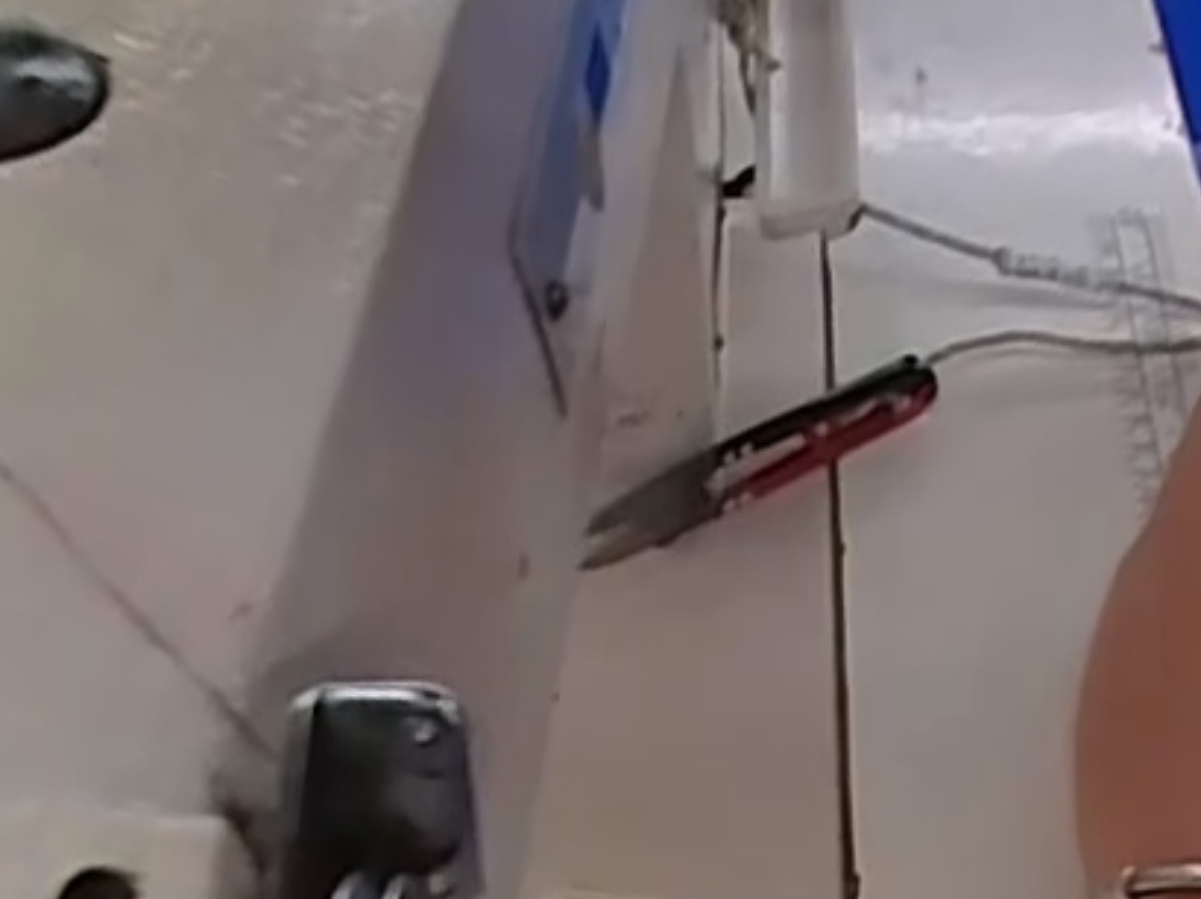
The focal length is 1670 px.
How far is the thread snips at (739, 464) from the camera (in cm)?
41.9
